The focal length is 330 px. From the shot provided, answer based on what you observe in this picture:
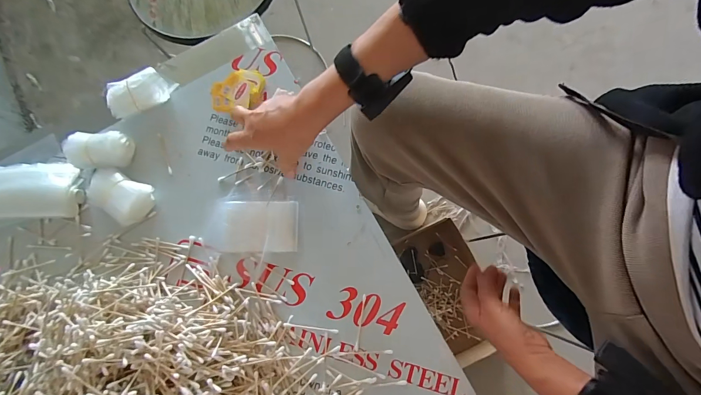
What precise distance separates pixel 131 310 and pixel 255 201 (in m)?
0.201

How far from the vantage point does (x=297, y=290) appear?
0.453m

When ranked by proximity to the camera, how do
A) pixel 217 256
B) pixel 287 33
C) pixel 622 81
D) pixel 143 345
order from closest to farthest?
pixel 143 345
pixel 217 256
pixel 622 81
pixel 287 33

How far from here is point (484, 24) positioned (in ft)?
0.996

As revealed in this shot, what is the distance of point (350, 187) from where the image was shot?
47.7cm

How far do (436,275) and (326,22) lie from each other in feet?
2.639

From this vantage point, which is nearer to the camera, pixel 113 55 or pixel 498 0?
pixel 498 0

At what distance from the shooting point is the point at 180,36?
22.82 inches

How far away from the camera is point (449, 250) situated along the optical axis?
89.3cm

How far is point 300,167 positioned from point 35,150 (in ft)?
1.337

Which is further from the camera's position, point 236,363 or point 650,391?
point 236,363

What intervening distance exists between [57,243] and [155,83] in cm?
27.5

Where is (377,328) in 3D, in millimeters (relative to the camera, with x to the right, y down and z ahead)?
(35, 171, 437)

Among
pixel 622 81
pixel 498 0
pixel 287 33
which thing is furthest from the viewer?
pixel 287 33

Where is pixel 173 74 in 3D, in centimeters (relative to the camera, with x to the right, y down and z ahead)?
(-28.4, -19.7, 53.4)

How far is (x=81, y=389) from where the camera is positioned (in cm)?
35.9

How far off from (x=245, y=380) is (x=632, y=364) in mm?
422

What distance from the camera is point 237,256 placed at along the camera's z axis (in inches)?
18.20

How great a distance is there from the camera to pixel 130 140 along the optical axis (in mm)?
497

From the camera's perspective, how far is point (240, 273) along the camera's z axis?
458 mm

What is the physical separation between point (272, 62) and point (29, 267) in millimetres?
461

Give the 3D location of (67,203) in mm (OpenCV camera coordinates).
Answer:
(-412, 9, 484)

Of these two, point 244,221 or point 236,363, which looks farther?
point 244,221
